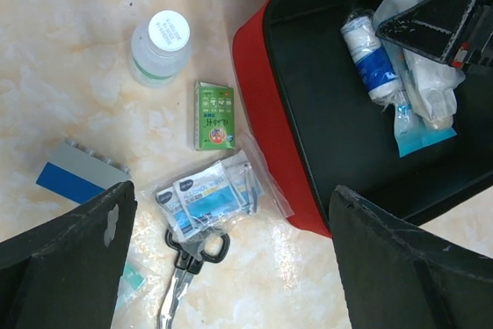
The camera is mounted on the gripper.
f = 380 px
I'm curious, is the green box near (215, 102) narrower than 5 centimetres?
(A) Yes
(B) No
Answer: A
Relative to the photo, should the green box near (215, 102) be pushed down or up so it arrives at the white bottle near (161, 48)?
(A) up
(B) down
Answer: A
Would the white bottle near (161, 48) need to be nudged right or left to be horizontally centred in the image?
(A) right
(B) left
Answer: A
